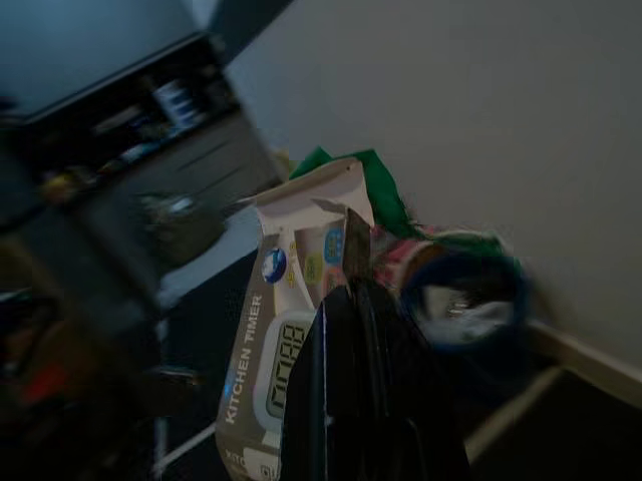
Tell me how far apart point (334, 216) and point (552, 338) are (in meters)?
0.915

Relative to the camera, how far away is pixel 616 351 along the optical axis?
778mm

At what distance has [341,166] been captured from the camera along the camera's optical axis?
13.5 centimetres

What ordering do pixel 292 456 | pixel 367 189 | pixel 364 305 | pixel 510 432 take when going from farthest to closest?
1. pixel 510 432
2. pixel 367 189
3. pixel 364 305
4. pixel 292 456

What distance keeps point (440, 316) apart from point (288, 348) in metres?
0.926

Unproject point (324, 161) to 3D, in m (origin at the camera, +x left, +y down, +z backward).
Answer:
(-0.001, -0.031, -0.174)

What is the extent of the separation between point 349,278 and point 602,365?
89.1cm

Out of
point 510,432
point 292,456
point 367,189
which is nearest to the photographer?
point 292,456

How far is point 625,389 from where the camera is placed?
2.503 ft

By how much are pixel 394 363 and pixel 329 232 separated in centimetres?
6.2

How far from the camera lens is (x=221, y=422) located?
137 millimetres

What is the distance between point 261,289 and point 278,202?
0.112 ft

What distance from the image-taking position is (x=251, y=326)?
0.148 meters

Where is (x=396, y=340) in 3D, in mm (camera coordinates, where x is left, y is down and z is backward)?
(-15, 22, -84)

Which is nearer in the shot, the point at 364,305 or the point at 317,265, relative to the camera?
the point at 364,305

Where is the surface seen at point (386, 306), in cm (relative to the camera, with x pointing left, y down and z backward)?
(-1.5, 1.7, -9.4)

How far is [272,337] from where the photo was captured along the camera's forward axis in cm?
13.9

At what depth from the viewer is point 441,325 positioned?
0.969 metres

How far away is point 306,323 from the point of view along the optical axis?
0.130 metres

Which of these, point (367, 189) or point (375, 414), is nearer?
point (375, 414)

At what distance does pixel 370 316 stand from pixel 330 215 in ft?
0.172

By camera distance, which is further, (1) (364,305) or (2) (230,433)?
(2) (230,433)

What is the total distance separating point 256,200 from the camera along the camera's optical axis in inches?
6.53
